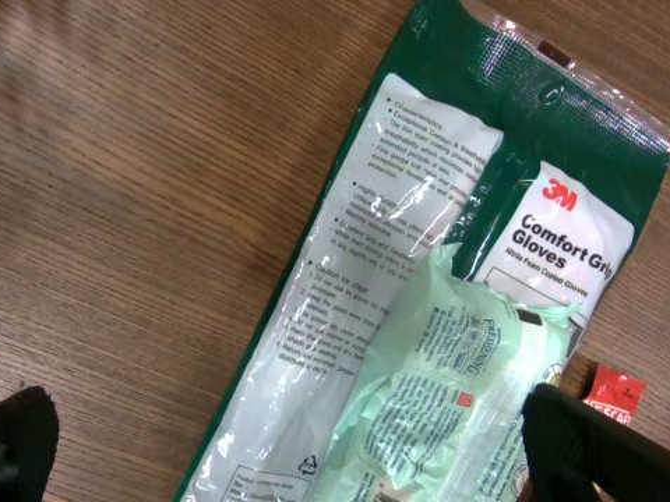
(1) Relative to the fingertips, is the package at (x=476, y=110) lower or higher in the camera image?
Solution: The package at (x=476, y=110) is higher in the camera image.
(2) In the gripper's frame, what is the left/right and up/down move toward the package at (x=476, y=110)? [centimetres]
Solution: Aligning the claw with the package at (x=476, y=110) in the gripper's own frame takes 7.3 centimetres to the right and 4.4 centimetres up.
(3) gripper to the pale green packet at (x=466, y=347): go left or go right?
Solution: That's right.
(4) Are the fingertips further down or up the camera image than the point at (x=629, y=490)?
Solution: In the camera image, the fingertips appear further up.
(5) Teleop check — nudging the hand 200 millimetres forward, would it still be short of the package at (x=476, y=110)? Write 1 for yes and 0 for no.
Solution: 0
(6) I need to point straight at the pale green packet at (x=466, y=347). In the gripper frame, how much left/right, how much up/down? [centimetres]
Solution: The gripper should go 5.8 centimetres to the right and 2.3 centimetres down.
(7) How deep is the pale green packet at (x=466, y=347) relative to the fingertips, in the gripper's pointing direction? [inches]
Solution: Roughly 2.0 inches ahead of the tips.
